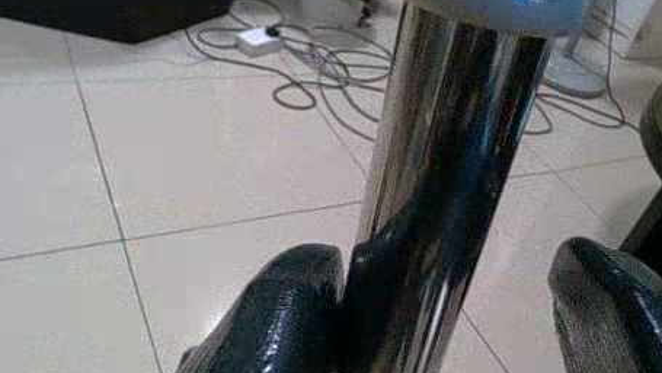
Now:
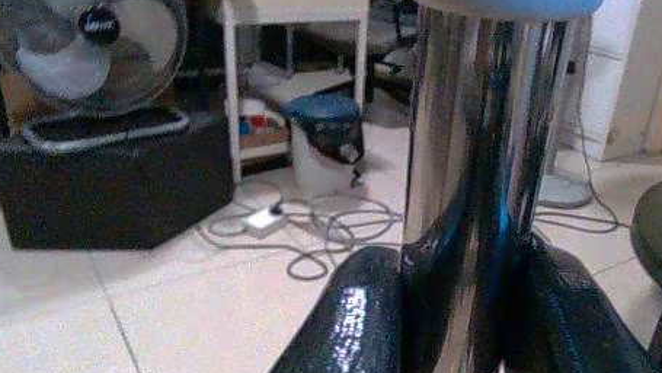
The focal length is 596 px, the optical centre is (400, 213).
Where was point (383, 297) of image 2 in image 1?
on the gripper
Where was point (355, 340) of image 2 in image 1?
on the gripper
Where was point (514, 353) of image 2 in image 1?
on the gripper
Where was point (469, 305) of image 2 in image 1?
moved
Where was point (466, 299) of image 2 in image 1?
moved
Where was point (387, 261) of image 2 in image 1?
on the gripper
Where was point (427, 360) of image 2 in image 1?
on the gripper
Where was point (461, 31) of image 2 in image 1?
on the gripper
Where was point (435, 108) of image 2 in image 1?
on the gripper
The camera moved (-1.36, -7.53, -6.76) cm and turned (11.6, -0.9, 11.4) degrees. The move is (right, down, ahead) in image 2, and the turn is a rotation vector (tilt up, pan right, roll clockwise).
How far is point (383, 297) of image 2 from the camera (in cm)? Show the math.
In image 1: it moves with the camera, so can't triangulate
Depth ≈ 8.2 cm
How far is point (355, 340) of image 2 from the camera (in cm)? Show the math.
In image 1: it moves with the camera, so can't triangulate
Depth ≈ 7.0 cm
